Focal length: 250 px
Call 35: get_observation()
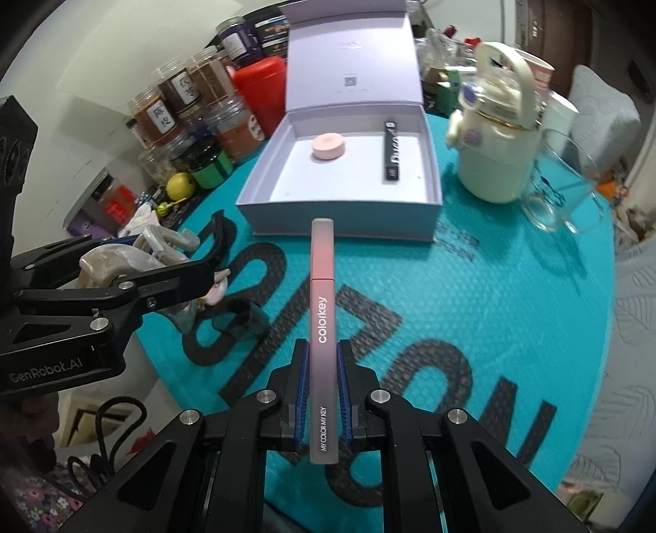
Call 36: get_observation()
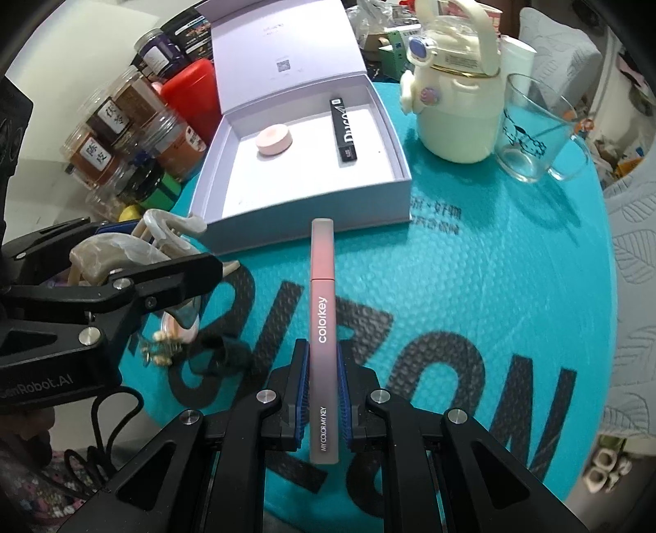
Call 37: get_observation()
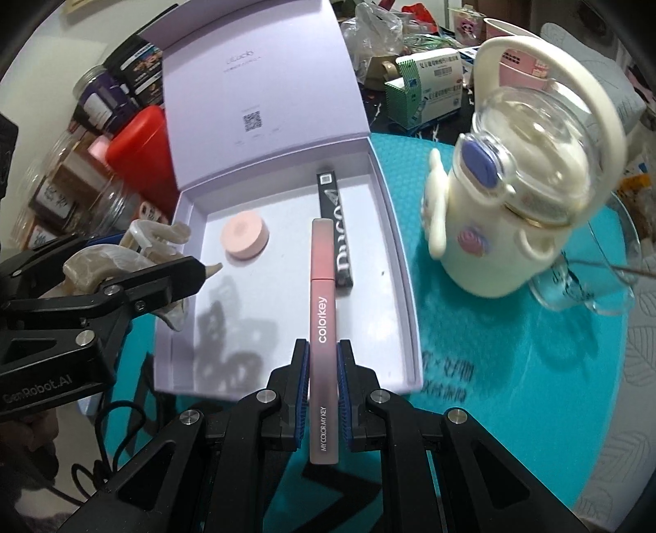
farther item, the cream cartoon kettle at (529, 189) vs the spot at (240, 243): The spot at (240, 243)
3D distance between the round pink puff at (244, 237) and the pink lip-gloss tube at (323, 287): 0.150 m
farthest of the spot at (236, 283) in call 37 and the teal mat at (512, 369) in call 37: The spot at (236, 283) in call 37
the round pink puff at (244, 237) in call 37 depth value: 0.245 m
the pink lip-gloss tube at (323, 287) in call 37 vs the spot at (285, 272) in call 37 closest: The pink lip-gloss tube at (323, 287) in call 37
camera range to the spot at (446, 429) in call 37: 0.060 m
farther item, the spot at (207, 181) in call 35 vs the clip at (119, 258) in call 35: The spot at (207, 181) in call 35
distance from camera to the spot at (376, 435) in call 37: 0.066 m
